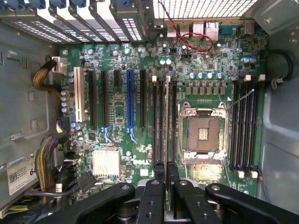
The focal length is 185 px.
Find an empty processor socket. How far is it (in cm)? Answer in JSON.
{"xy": [203, 132], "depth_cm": 29.2}
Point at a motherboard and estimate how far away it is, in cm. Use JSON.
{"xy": [116, 70], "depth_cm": 28.6}
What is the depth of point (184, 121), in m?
0.29
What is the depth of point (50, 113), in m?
0.28
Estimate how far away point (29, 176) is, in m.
0.25
